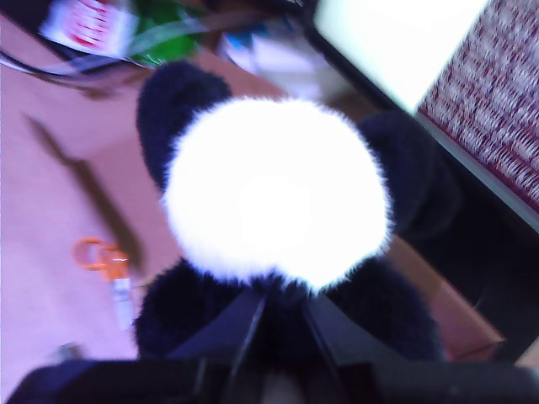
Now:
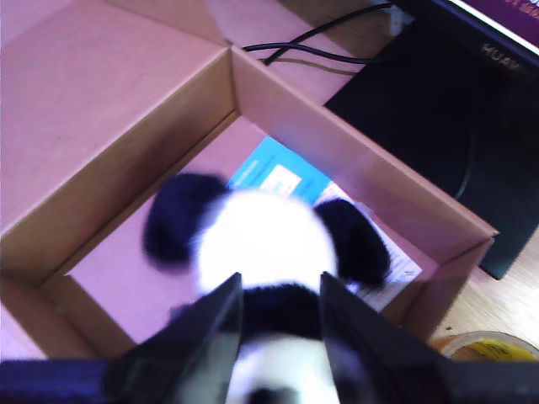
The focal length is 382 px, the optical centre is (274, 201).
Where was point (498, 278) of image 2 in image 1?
hidden
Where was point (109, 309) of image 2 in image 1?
hidden
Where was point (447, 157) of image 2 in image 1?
[470, 276]
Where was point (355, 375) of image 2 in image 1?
on the gripper
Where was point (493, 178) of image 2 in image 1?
[504, 300]
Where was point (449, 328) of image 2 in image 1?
out of view
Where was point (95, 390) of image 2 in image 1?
on the gripper
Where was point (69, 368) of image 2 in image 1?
on the gripper
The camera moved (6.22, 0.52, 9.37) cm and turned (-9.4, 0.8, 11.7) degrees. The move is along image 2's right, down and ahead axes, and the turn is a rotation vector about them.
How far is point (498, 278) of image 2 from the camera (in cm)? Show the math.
Match in image 1: hidden, so can't triangulate
Depth ≈ 26.9 cm
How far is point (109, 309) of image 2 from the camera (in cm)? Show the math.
Match in image 1: hidden, so can't triangulate
Depth ≈ 25.7 cm
